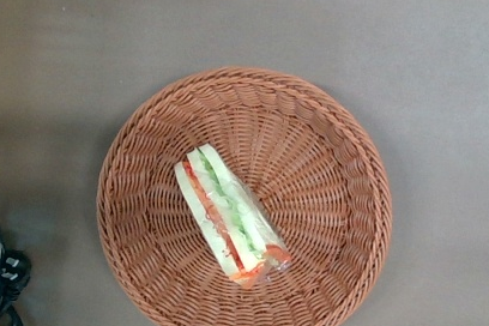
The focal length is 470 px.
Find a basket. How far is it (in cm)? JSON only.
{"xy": [132, 245], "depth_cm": 49.3}
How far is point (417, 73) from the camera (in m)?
0.480
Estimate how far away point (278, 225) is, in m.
0.500
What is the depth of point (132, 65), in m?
0.493
